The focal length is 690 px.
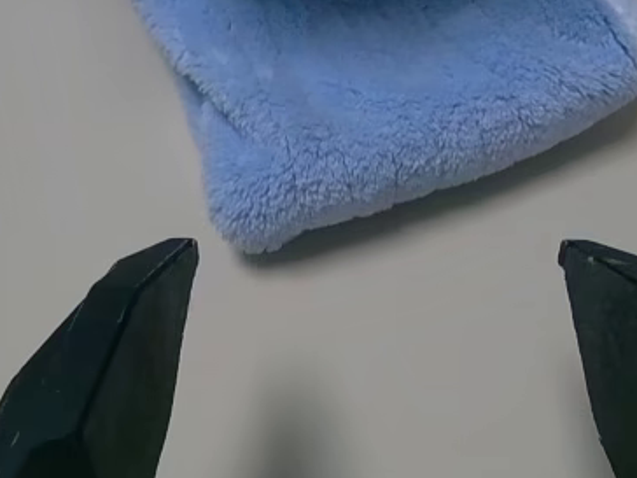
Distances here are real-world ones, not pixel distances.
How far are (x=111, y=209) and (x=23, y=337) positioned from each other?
1.64 inches

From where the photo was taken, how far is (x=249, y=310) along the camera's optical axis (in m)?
0.179

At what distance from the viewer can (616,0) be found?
197 millimetres

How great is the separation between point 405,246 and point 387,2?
0.079m

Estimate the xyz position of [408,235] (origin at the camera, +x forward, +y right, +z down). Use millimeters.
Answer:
(191, 25, -1)

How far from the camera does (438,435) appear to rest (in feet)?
0.536

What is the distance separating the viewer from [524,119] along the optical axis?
0.188m

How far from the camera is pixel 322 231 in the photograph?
7.55 inches

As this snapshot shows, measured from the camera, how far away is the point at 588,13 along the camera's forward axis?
19.8 centimetres

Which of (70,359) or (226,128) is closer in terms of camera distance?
(70,359)

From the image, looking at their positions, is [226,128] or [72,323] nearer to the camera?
[72,323]

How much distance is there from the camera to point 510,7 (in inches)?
8.09

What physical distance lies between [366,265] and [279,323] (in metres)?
0.028

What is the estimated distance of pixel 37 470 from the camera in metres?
0.073

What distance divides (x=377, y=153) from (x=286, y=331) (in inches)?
2.05

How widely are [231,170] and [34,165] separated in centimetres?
6.5

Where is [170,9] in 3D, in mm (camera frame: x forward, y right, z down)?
(207, -45, -70)

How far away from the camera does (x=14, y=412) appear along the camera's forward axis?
0.251ft

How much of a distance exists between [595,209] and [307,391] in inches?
3.79

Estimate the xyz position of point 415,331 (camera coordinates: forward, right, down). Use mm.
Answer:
(176, 24, 23)

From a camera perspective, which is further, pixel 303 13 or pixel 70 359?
pixel 303 13
